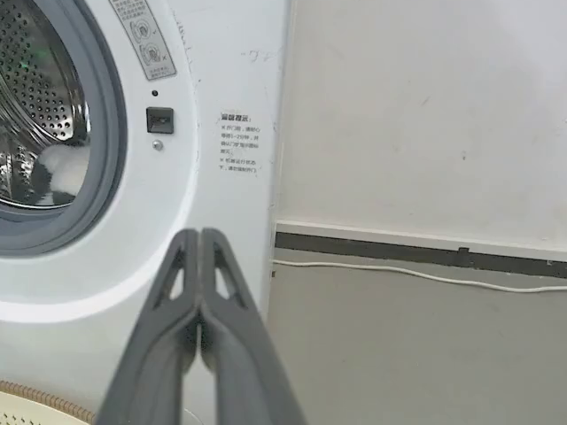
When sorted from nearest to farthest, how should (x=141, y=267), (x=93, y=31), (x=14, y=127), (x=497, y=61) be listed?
(x=93, y=31)
(x=141, y=267)
(x=14, y=127)
(x=497, y=61)

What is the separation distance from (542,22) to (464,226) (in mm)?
382

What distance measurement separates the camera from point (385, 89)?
844 millimetres

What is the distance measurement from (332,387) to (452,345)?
0.784ft

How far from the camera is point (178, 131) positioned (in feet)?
1.131

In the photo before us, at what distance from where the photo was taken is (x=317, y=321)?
837 mm

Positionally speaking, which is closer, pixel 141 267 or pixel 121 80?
pixel 121 80

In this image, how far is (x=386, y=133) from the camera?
881mm

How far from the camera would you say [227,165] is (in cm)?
33.8

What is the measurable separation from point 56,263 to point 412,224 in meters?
0.739

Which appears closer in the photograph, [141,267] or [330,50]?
[141,267]

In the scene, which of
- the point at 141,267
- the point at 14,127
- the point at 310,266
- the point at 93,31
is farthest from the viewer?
the point at 310,266

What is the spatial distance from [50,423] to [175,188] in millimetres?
343

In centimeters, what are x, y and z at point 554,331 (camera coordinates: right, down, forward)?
(47.2, 21.2, 87.0)

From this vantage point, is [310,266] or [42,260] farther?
[310,266]

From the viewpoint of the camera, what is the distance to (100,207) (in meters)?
0.385

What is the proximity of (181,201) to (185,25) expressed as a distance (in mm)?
147

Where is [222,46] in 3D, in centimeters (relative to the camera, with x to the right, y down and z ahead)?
(-4.2, -11.4, 29.6)

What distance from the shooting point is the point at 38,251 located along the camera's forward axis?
1.378 feet

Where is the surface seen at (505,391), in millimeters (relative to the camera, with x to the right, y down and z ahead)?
(338, 279, 746)

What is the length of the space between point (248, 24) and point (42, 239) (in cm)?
29.7

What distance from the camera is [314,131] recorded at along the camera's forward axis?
2.916 ft

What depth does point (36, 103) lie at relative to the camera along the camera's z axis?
728mm
